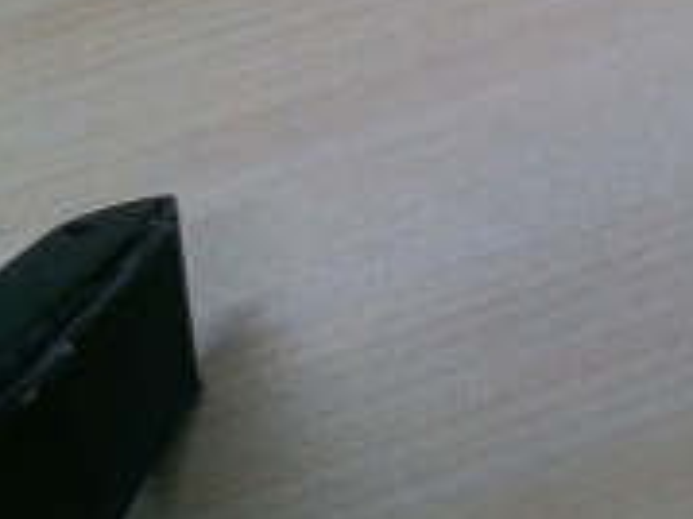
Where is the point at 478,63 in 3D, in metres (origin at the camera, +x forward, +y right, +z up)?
(0.117, 0.019, 0.028)

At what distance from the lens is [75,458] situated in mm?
76

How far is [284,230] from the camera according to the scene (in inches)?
4.50

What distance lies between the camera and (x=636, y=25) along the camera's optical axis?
11.4 centimetres

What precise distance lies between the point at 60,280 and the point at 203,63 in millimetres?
56

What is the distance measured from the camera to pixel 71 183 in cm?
12.2

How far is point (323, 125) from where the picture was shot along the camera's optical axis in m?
0.118

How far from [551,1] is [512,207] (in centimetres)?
3.4

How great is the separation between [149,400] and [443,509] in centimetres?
3.6

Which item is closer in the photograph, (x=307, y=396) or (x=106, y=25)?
(x=307, y=396)

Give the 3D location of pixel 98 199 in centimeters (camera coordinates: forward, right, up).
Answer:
(12.1, -3.3, 0.8)

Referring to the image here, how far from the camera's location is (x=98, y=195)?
0.121 m

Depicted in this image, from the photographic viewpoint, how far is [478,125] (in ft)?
0.373

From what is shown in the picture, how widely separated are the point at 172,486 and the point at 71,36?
0.067 meters

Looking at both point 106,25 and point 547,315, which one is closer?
point 547,315

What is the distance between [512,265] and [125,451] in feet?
0.163

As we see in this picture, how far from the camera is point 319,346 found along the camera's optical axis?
108 mm

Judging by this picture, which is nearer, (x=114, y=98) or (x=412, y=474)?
(x=412, y=474)

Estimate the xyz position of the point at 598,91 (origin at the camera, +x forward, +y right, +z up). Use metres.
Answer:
(0.112, 0.035, 0.024)

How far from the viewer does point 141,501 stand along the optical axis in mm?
106

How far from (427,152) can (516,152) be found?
1.2 cm
